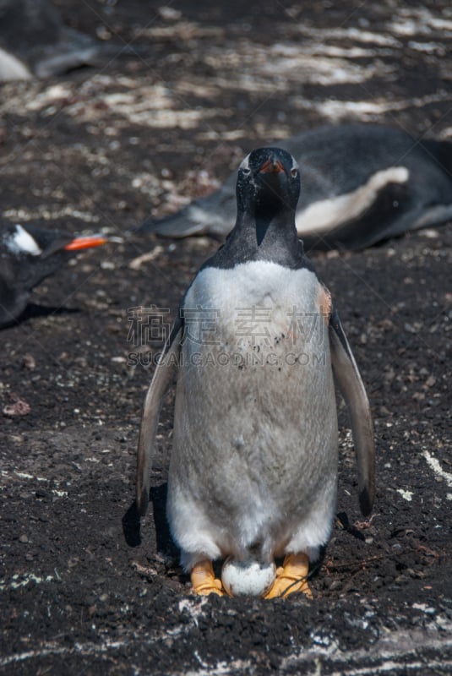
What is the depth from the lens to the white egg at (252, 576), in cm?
514.1
